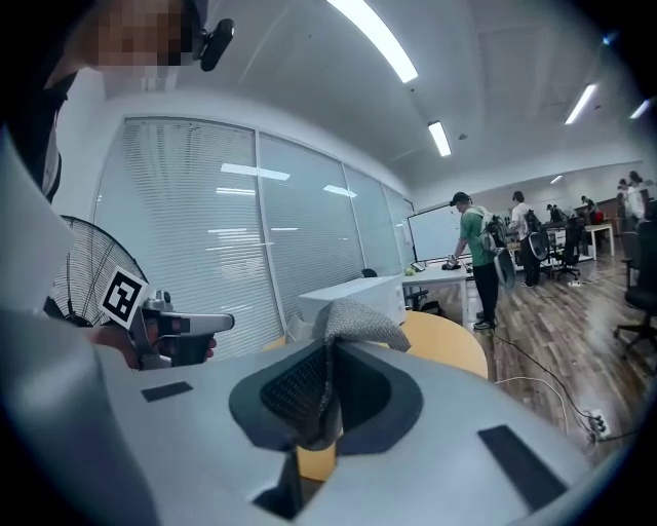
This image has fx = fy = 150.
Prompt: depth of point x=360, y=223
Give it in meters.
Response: The camera is 1.821 m from point x=360, y=223.

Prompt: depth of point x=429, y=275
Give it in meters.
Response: The camera is 1.672 m from point x=429, y=275.

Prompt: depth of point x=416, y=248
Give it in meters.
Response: The camera is 2.646 m from point x=416, y=248.

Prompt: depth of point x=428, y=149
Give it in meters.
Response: The camera is 2.822 m from point x=428, y=149.

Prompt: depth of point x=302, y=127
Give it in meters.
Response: The camera is 1.419 m from point x=302, y=127.

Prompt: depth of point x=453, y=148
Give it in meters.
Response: The camera is 2.545 m from point x=453, y=148.

